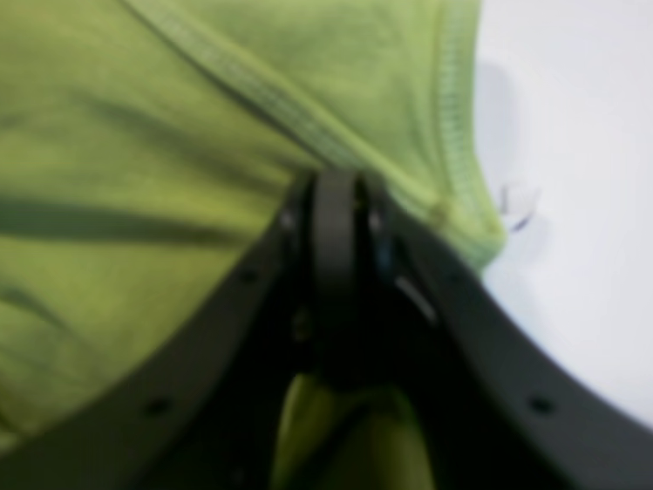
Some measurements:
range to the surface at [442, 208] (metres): 0.12
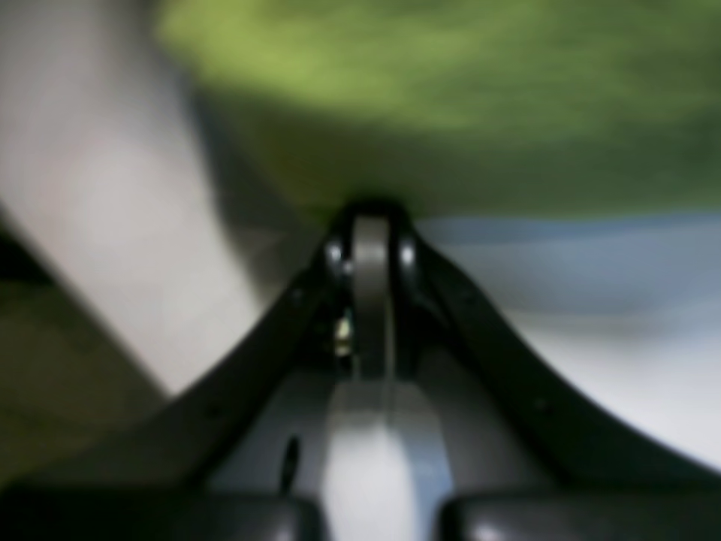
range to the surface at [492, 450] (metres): 0.06
